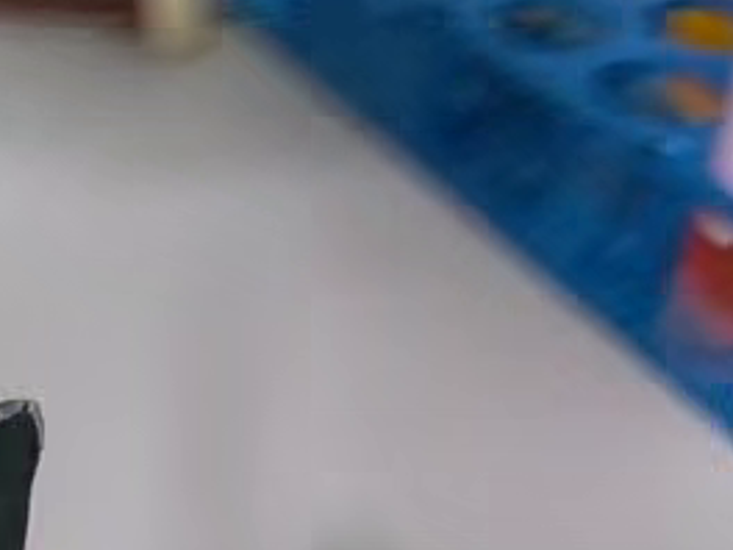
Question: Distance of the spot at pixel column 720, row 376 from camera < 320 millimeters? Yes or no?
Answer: yes

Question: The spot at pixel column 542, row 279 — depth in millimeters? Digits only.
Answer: 257

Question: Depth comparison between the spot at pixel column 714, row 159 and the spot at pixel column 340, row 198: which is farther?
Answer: spot at pixel column 340, row 198

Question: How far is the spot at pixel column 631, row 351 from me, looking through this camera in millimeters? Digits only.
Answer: 239

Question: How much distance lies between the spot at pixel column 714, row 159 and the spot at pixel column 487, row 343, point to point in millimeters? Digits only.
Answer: 58

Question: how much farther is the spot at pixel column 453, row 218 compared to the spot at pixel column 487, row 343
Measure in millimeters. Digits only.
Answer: 38

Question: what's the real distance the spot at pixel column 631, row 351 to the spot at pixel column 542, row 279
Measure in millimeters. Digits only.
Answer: 29

